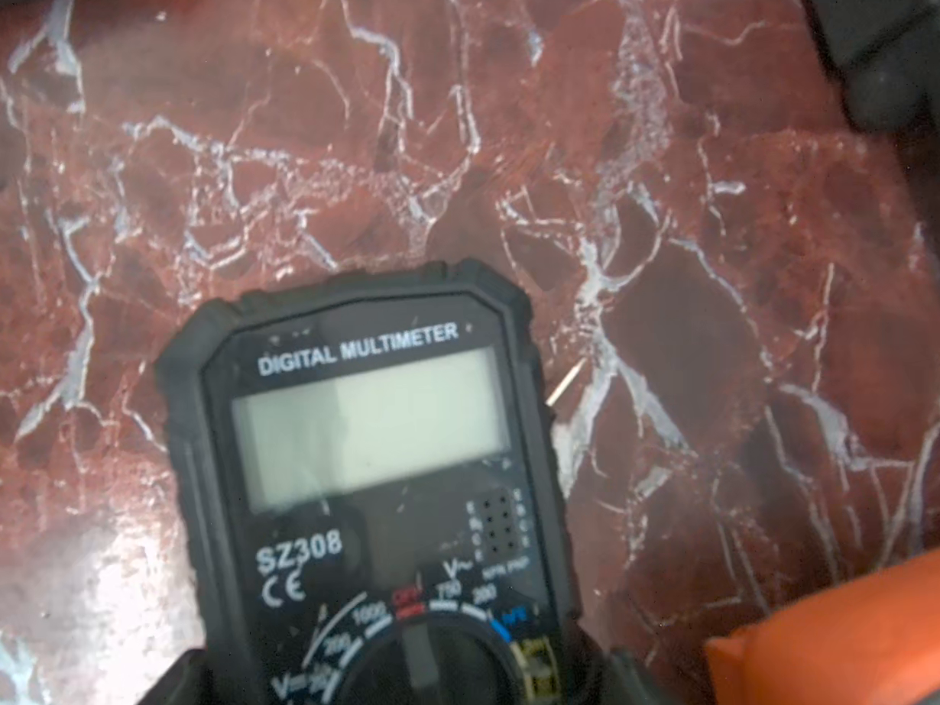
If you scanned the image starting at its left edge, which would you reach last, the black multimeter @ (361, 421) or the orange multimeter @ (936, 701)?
The orange multimeter
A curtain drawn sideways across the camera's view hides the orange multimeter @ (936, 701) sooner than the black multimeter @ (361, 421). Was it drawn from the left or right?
Right
